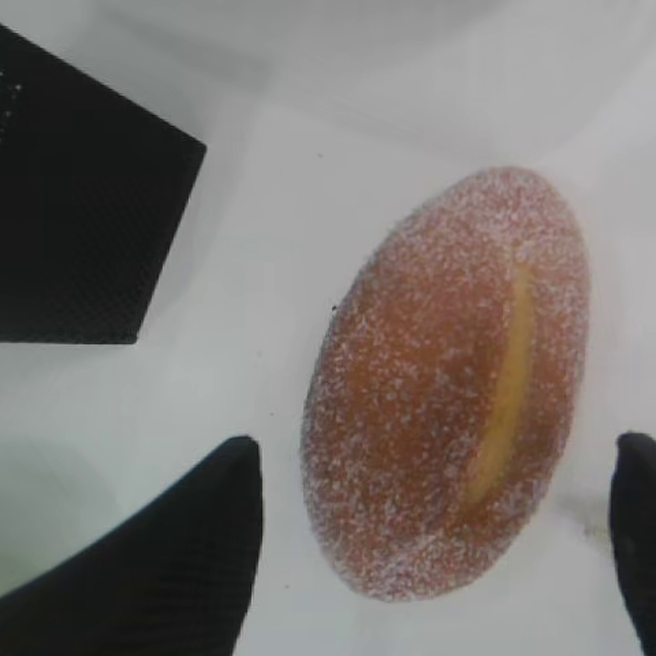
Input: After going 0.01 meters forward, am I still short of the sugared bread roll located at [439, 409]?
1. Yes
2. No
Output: 1
